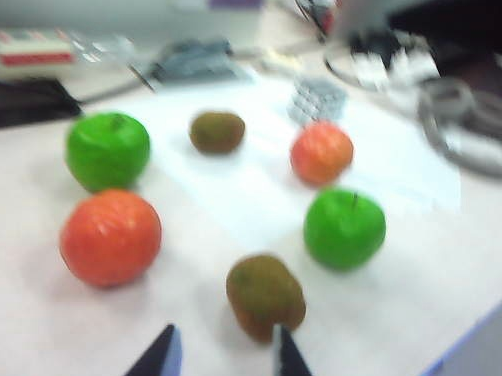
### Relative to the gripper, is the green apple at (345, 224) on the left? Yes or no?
no

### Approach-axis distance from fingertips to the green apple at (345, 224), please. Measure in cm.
Around 26.1 centimetres forward.

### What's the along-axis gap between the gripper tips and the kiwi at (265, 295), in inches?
I'd say 7.3 inches.

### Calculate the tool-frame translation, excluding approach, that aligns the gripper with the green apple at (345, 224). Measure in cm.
The gripper should go 7.4 centimetres right and 17.6 centimetres down.

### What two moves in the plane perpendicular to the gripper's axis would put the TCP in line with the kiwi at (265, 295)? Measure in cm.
The in-plane displacement from the gripper axis to the kiwi at (265, 295) amounts to 0.4 centimetres right and 18.5 centimetres down.

